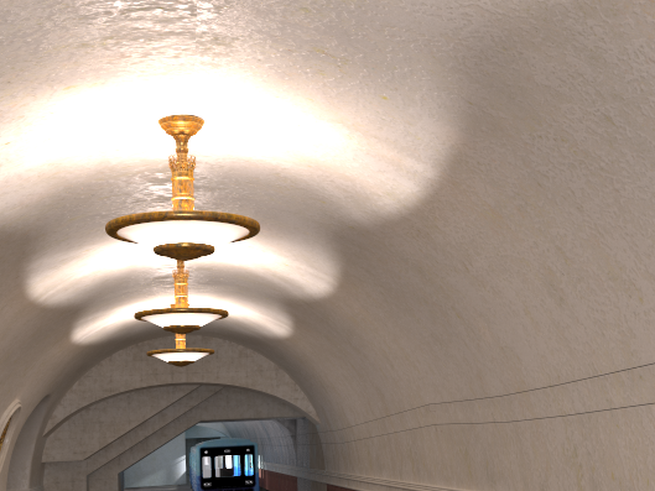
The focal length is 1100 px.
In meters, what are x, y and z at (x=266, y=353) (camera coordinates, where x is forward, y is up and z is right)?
(21.01, -2.05, -1.14)

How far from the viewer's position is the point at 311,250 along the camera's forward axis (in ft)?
36.6

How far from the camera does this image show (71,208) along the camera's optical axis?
30.9 ft

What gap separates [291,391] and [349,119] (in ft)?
49.6

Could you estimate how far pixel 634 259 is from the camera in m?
5.97

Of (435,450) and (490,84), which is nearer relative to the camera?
(490,84)

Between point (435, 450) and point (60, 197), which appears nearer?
point (60, 197)

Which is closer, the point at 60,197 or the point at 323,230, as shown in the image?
the point at 60,197

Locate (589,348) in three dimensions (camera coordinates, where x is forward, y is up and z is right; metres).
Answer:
(7.17, -0.68, 1.75)

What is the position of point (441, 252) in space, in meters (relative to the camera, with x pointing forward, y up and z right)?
(8.65, -0.06, 0.90)

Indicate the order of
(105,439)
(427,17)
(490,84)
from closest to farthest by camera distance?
(427,17)
(490,84)
(105,439)

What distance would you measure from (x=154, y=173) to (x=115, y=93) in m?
2.12

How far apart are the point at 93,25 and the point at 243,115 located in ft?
5.94

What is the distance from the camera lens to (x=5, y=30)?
5569 millimetres

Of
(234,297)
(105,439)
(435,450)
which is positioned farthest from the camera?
(105,439)

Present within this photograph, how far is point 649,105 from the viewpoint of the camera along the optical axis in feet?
15.9

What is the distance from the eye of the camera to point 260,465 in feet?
132

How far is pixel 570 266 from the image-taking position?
267 inches

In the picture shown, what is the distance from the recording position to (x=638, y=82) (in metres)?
4.75

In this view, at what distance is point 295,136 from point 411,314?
3.54m

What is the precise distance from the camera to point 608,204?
5.83 m

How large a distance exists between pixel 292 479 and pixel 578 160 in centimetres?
2438

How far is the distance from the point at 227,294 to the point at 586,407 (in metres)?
8.79
